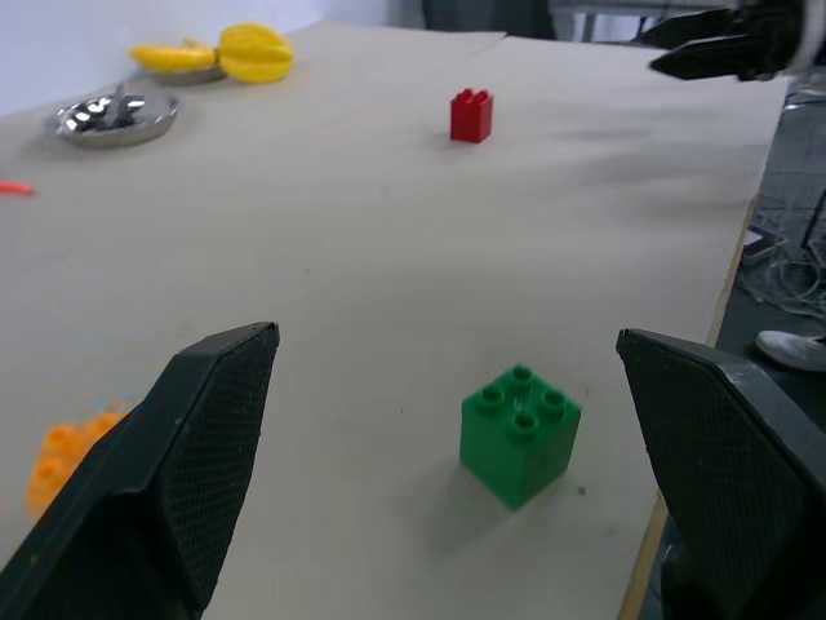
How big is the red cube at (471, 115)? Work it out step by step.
True size: about 3.7 cm
Opposite edges: (450, 114), (490, 117)
Size in the image = sqrt((490 - 450)^2 + (117 - 114)^2) = 40 px
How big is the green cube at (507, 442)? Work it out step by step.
True size: about 4.7 cm
Opposite edges: (476, 475), (557, 390)
Size in the image = sqrt((557 - 476)^2 + (475 - 390)^2) = 117 px
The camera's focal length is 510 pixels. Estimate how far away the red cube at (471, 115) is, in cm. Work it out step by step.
Distance from the camera = focal length * true size / size in the image = 510 * 3.7 / 40 = 47.2 cm
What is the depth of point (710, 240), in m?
0.326
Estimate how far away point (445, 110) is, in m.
0.547
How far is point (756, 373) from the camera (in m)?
0.074
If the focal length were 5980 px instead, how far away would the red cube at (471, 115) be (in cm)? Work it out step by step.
Distance from the camera = focal length * true size / size in the image = 5980 * 3.7 / 40 = 553.1 cm
